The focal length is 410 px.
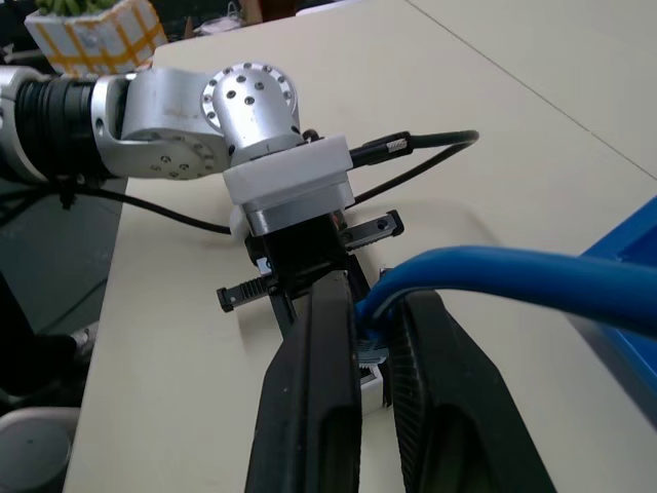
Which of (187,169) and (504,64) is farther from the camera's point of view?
(504,64)

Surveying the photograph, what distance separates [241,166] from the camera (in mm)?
168

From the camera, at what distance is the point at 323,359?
2.55 inches

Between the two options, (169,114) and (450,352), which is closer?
(450,352)

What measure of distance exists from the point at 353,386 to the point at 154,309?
0.780ft

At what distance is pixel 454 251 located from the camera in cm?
6.0

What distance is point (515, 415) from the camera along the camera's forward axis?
61 mm

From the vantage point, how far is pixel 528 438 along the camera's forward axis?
0.059 meters

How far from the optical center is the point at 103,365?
0.241 meters

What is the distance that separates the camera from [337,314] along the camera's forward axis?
2.93 inches

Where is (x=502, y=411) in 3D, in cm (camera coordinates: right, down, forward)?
(2.7, 2.5, 6.1)

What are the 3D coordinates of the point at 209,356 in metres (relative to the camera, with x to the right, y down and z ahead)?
(-0.067, 0.065, 0.239)

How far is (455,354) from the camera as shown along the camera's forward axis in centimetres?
6.7

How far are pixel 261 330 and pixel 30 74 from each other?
0.667ft

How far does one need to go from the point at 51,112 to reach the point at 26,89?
2.0 cm

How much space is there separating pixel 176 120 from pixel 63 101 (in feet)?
0.227

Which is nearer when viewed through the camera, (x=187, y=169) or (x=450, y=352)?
(x=450, y=352)

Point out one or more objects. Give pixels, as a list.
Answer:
- light-blue cable [512, 279]
